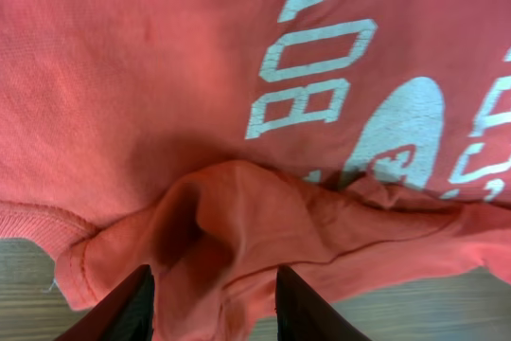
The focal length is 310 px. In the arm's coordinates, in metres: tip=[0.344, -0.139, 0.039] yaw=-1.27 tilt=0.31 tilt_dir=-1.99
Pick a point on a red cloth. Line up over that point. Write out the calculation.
Red cloth: at (87, 98)
Where the gripper would land: (197, 219)
Error right in the picture ≈ -0.030 m
Error up in the picture ≈ 0.045 m
Picture right, in the arm's axes = (cos(yaw), sin(yaw)) = (cos(-1.27), sin(-1.27)) = (0.296, -0.955)
Picture up, in the arm's axes = (-sin(yaw), cos(yaw)) = (0.955, 0.296)
Move = error right × picture right + error up × picture up = -0.030 × (0.296, -0.955) + 0.045 × (0.955, 0.296) = (0.034, 0.042) m
New position = tip + move = (0.344, -0.139) + (0.034, 0.042) = (0.378, -0.097) m
Length of the move = √(0.034² + 0.042²) = 0.054 m
Lined up to begin with (within 0.02 m)? 0.054 ≥ 0.02, so no
